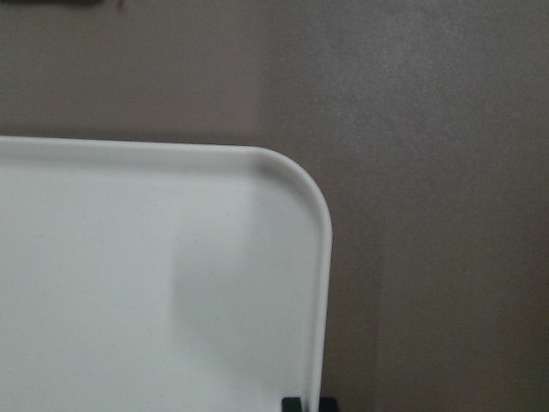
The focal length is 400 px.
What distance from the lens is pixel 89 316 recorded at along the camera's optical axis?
177 millimetres

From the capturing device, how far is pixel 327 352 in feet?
0.518

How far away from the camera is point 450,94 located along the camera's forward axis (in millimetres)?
158

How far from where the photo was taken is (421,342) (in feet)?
0.497

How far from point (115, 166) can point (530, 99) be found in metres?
0.175

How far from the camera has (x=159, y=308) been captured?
17.1cm

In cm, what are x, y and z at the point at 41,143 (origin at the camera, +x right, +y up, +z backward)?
(-10.7, 2.8, -18.2)

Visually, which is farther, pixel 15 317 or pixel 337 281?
pixel 15 317

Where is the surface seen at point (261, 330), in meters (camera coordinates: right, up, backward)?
(-0.006, -0.051, -0.162)

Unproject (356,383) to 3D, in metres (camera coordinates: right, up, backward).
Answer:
(0.032, -0.070, -0.155)

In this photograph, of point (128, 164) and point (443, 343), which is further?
point (128, 164)

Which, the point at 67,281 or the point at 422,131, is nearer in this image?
the point at 422,131

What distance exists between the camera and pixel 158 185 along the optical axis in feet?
0.580

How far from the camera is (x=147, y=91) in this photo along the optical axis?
0.608 ft

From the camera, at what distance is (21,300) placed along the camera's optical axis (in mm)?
184

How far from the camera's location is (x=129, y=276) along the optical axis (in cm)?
17.5

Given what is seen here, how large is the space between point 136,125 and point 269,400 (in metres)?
0.133

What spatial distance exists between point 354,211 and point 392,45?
2.79 inches

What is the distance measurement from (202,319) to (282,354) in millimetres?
36

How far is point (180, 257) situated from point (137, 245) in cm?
2.1

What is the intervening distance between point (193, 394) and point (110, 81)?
5.78 inches
